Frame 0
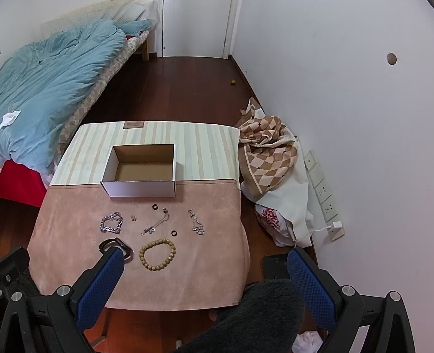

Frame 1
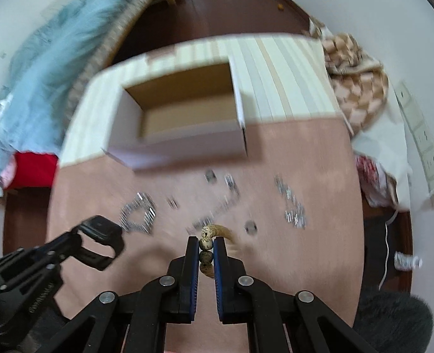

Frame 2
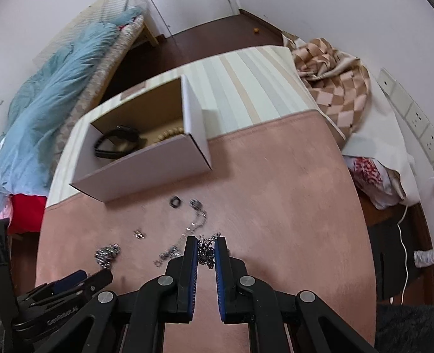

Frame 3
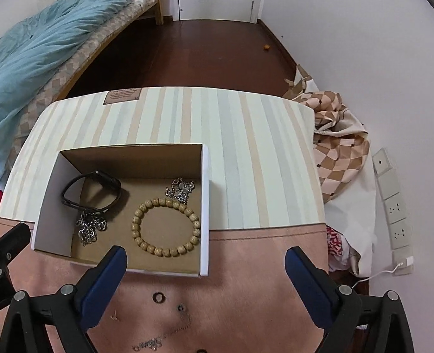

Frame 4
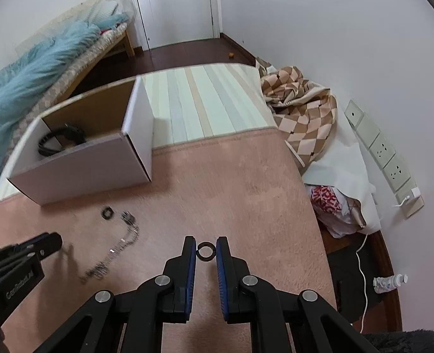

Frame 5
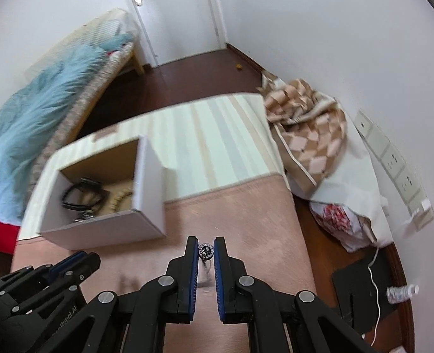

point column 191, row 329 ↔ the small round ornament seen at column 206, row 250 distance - 0.110 meters
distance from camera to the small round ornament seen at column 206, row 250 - 0.126 meters
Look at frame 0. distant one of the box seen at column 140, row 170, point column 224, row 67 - point column 224, row 67
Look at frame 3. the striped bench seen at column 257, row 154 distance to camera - 0.270 meters
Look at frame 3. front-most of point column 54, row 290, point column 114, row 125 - point column 54, row 290
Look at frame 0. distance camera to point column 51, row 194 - 0.419 meters
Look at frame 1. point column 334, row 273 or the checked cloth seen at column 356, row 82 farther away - the checked cloth seen at column 356, row 82
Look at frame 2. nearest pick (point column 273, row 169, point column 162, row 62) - point column 273, row 169
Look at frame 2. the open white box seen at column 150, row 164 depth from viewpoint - 0.204 meters
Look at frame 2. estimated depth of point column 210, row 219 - 0.206 meters
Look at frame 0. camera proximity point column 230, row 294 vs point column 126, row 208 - point column 230, row 294
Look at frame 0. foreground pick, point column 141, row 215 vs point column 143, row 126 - point column 141, row 215
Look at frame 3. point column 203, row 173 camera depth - 0.169 meters
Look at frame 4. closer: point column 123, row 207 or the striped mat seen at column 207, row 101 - point column 123, row 207
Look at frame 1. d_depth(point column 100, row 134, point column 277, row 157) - 0.085 meters
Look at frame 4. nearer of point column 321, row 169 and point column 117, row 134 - point column 117, row 134
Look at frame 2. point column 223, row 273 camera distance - 0.076 meters
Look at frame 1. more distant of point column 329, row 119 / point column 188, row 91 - point column 188, row 91
